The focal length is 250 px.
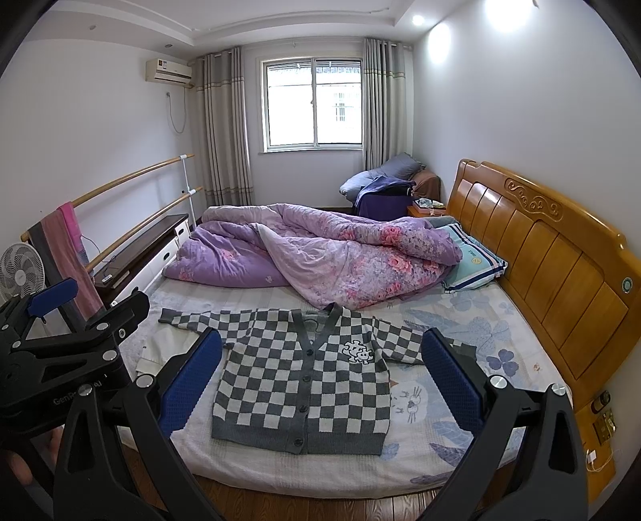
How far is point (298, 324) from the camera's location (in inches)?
38.62

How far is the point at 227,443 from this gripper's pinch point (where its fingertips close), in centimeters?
71.0

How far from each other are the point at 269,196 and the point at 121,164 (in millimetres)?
2146

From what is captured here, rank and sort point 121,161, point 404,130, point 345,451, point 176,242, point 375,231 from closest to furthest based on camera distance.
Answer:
point 345,451 < point 375,231 < point 121,161 < point 176,242 < point 404,130

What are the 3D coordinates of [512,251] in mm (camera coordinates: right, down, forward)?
(1047, -49, 1031)

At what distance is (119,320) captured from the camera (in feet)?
0.318

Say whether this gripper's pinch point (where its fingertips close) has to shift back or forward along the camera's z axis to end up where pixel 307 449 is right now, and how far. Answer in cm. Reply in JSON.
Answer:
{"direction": "forward", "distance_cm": 41.0}

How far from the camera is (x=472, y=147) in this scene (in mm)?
1584

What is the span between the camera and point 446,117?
6.345 ft

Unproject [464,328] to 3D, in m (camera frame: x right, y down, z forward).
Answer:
(0.638, 0.299, 0.920)

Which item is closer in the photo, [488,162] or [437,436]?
[437,436]

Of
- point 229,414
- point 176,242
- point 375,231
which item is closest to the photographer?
point 229,414

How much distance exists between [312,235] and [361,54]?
2907 mm

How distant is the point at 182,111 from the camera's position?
264.4 centimetres

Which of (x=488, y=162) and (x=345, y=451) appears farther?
(x=488, y=162)

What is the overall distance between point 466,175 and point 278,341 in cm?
177.8

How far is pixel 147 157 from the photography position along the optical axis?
7.014 ft

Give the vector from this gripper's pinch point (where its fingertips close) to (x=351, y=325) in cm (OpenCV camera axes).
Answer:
(13.1, 23.1, 85.2)

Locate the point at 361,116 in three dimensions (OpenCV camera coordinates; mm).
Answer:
(575, -1962, 2912)

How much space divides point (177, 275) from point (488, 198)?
1.986 metres

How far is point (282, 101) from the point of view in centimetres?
296.0

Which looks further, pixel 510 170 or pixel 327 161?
pixel 327 161

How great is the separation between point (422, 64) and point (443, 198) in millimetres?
1870

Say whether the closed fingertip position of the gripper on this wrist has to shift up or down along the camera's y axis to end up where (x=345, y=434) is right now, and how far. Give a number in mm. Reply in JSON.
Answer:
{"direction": "down", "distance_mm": 463}

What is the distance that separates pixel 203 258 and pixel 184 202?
6.417 feet

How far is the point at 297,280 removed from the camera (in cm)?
119.6

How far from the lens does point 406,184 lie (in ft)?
7.630
